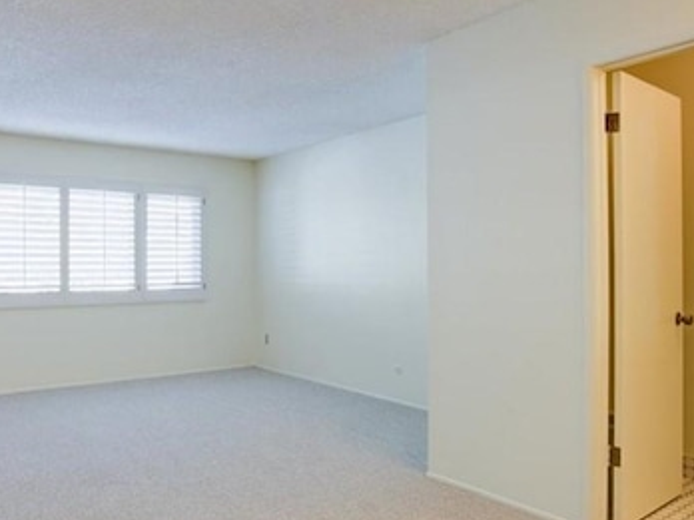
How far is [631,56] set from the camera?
2628 millimetres

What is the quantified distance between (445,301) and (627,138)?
45.2 inches

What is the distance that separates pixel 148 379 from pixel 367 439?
2842mm

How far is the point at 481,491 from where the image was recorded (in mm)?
3147

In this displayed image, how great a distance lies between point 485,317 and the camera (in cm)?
313

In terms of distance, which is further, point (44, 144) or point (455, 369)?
point (44, 144)

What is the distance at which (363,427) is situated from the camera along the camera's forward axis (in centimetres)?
444

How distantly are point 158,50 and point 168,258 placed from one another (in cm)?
332

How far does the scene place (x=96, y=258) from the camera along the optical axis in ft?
19.1

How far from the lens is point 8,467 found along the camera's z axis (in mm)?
3303

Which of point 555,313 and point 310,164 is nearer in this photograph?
point 555,313

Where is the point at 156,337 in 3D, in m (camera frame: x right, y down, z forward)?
(-2.02, 0.82, 6.19)

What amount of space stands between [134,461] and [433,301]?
1989 millimetres

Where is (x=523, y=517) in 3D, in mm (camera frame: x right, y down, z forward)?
(799, 1189, 2901)

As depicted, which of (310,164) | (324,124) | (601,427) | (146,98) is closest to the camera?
(601,427)

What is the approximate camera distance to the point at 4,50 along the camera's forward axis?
3222mm

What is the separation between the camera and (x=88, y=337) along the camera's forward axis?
5726 mm

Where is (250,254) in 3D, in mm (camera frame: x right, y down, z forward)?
(-1153, -71, 6992)

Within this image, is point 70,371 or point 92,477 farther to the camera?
point 70,371

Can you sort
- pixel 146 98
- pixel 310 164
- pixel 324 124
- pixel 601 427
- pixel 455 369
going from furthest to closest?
pixel 310 164 > pixel 324 124 > pixel 146 98 > pixel 455 369 > pixel 601 427

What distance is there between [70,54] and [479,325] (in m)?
2.72

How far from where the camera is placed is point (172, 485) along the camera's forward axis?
3132 millimetres

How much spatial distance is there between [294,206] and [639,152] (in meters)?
4.00
